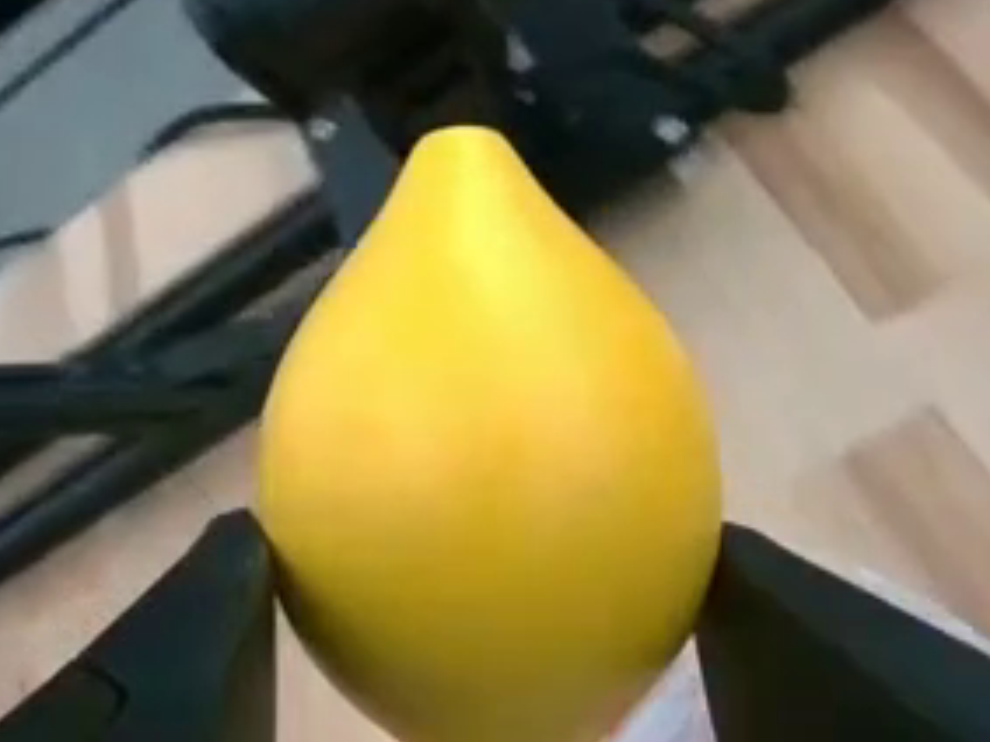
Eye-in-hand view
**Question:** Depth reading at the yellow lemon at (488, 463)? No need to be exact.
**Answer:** approximately 90 mm

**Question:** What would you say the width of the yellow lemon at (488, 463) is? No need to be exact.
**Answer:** approximately 44 mm

